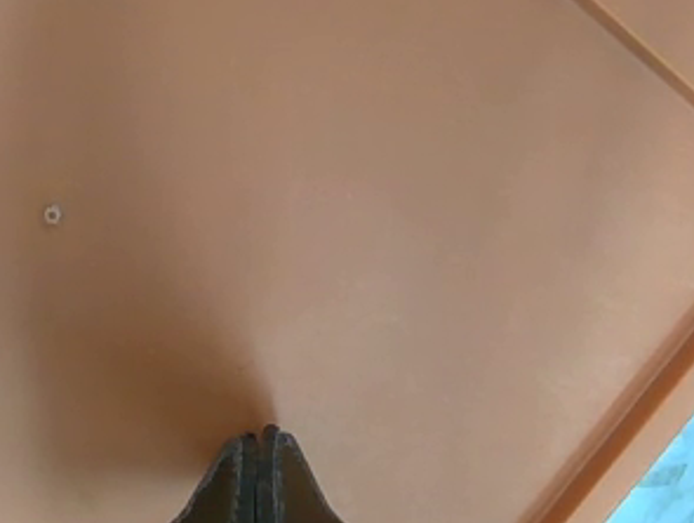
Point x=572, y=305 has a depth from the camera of 15.6 centimetres.
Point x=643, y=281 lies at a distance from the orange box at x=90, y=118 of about 9.4 centimetres.
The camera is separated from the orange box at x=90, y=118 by 12.2 centimetres.
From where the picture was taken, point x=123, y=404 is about 13.7 centimetres away.
